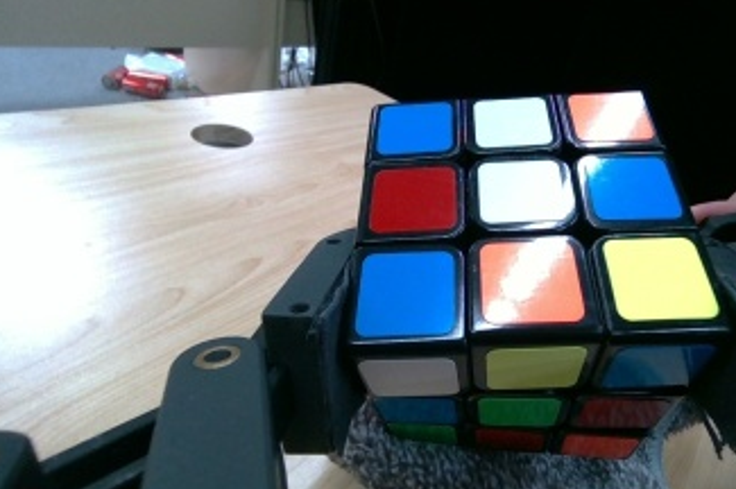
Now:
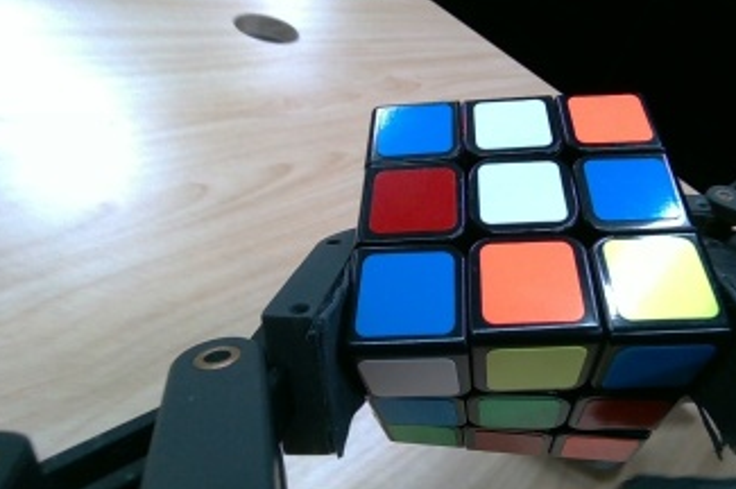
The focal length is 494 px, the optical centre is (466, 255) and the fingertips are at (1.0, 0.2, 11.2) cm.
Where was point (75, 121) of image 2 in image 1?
[54, 247]
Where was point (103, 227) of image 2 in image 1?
[91, 341]
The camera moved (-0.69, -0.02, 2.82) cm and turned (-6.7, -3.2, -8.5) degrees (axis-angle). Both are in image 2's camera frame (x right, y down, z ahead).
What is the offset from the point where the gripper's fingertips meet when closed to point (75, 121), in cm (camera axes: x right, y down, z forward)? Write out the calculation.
In image 1: (54, 247)
Lens distortion: small
Without the rotation = (54, 247) rotated by (6.7, 3.2, 8.5) degrees = (102, 133)
Disparity in x = 102 - 75 = 27 px
Pixels from centre = 102 - 466 = -364 px
Depth = (focal length * move right - pixels from centre * move ahead) / disparity = (494 * (-0.69) - (-364) * 2.82) / 27 = (-340.86 - (-1026.48)) / 27 = 685.62 / 27 = 25.4 cm
Right of the camera: about -20.3 cm
Down from the camera: about -7.1 cm
Offset = (right, down, depth) - fingertips = (-20.3, -7.1, 25.4) - (1.0, 0.2, 11.2) = (-21.3, -7.3, 14.2) cm
Between the fingers? no
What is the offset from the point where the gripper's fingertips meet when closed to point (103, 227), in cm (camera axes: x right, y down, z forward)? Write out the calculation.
In image 1: (91, 341)
Lens distortion: small
Without the rotation = (91, 341) rotated by (6.7, 3.2, 8.5) degrees = (131, 229)
Disparity in x = 131 - 103 = 28 px
Pixels from centre = 131 - 466 = -335 px
Depth = (focal length * move right - pixels from centre * move ahead) / disparity = (494 * (-0.69) - (-335) * 2.82) / 28 = (-340.86 - (-944.7)) / 28 = 603.84 / 28 = 21.6 cm
Right of the camera: about -16.1 cm
Down from the camera: about -1.3 cm
Offset = (right, down, depth) - fingertips = (-16.1, -1.3, 21.6) - (1.0, 0.2, 11.2) = (-17.1, -1.5, 10.4) cm
Between the fingers? no
